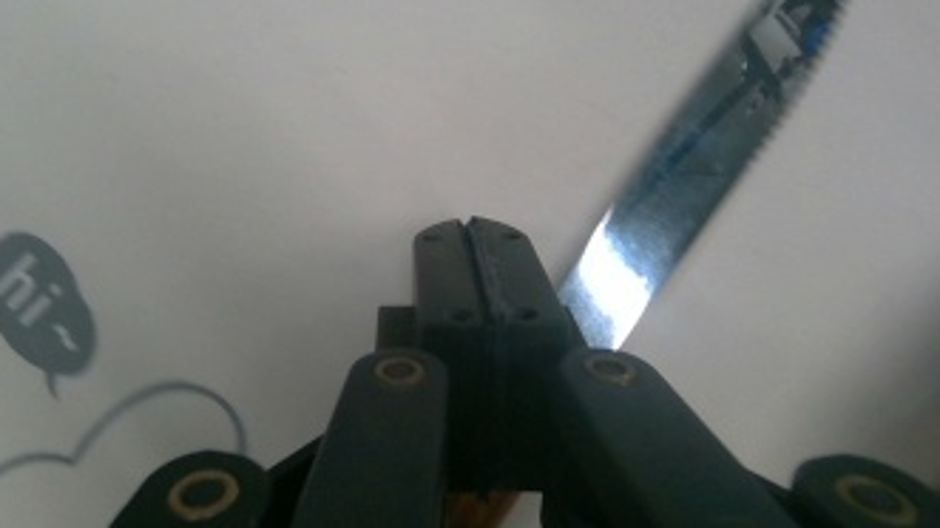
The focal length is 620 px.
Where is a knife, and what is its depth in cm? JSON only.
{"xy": [725, 120], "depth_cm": 11.4}
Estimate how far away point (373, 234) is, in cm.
11.9
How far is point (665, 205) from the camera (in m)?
0.114
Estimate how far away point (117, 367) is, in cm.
12.0
